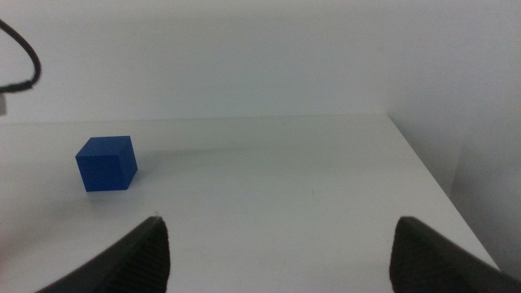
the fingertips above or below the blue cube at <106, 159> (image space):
below
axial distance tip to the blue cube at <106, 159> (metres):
0.30
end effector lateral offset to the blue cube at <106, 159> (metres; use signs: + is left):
+0.19
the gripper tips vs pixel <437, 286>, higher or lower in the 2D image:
higher
